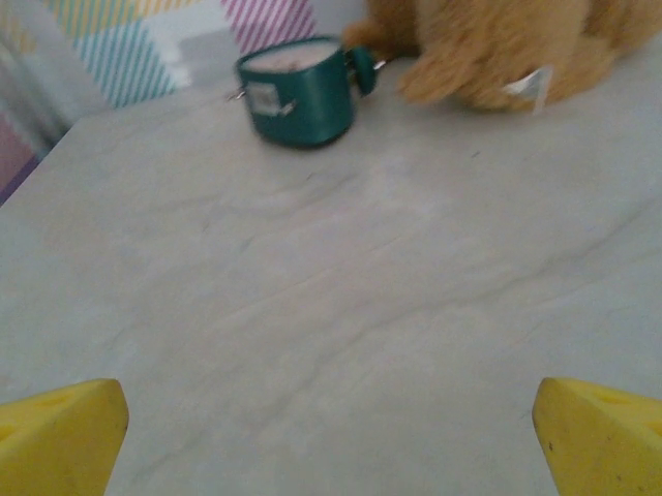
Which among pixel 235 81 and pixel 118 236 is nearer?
pixel 118 236

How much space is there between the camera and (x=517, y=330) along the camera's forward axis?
16.3 centimetres

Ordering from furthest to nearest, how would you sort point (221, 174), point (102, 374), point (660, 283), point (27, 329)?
point (221, 174) → point (27, 329) → point (102, 374) → point (660, 283)

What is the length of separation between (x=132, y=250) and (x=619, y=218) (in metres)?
0.277

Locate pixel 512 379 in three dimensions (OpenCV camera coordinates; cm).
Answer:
(7.0, 4.8, 15.0)

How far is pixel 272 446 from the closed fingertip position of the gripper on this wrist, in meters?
0.077

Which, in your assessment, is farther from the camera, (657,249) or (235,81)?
(235,81)

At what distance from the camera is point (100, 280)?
253mm

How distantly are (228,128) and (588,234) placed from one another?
0.953ft

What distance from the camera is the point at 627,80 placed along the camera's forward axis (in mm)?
264

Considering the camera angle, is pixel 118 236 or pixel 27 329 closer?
pixel 27 329

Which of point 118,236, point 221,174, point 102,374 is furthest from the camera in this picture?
point 221,174

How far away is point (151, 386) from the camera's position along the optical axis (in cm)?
18.7

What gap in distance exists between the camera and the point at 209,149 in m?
0.343

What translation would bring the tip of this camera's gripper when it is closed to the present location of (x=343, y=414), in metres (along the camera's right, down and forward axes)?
(0.006, 0.029, 0.064)

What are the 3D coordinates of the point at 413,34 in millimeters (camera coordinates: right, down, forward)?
(76, -184, 346)

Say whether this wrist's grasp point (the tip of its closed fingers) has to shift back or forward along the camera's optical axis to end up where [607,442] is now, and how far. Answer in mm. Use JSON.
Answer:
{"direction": "back", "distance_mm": 22}

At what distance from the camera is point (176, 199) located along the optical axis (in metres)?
0.298

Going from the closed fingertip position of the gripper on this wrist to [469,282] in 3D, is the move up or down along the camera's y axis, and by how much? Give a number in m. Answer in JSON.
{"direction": "up", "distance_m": 0.020}

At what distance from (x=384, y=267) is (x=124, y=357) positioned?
0.455 feet

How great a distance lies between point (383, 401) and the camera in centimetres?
15.6

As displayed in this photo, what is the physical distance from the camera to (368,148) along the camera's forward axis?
0.930ft

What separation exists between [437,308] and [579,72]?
7.71 inches

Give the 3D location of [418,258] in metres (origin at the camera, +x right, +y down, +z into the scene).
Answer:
(0.046, 0.005, 0.202)

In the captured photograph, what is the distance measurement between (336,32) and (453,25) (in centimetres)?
23.5

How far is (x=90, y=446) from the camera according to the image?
8.1cm

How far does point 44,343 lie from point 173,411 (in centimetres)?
10.5
